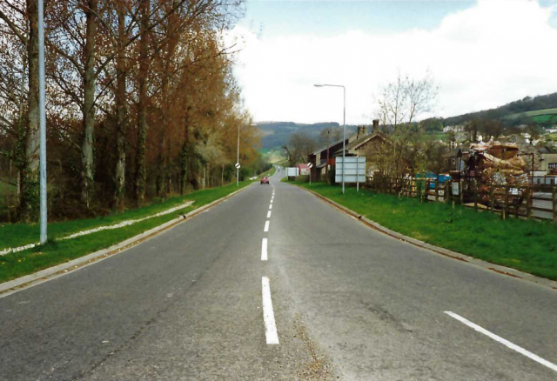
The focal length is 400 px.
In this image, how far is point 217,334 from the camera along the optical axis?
4477mm

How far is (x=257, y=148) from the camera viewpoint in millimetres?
65500

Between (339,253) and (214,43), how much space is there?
15.8 metres

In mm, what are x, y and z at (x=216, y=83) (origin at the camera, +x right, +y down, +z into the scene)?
(-4183, -7225, 27172)

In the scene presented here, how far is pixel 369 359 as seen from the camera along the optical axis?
387 cm

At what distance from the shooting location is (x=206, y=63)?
19250mm

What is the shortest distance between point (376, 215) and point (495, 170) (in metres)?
6.31

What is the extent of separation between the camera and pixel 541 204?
21.4 meters

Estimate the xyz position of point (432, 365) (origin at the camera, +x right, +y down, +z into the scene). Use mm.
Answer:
(1433, 1635, 3770)

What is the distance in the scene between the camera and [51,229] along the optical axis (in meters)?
13.5

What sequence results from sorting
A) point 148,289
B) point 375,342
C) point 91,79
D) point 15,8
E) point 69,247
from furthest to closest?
point 91,79 > point 15,8 > point 69,247 > point 148,289 > point 375,342

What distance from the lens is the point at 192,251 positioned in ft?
32.3

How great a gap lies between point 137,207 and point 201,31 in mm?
10236

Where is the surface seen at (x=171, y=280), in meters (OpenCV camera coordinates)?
(-1.85, 1.57, 7.03)

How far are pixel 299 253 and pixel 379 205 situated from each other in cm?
1373

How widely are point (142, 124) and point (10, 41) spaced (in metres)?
7.36

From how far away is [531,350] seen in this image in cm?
417

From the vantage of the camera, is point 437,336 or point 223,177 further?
point 223,177

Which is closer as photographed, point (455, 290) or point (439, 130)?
point (455, 290)

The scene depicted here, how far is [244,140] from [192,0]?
4075cm

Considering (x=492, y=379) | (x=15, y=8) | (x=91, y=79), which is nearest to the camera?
(x=492, y=379)

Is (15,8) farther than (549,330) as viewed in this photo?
Yes

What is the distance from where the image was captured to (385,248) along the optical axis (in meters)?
10.5
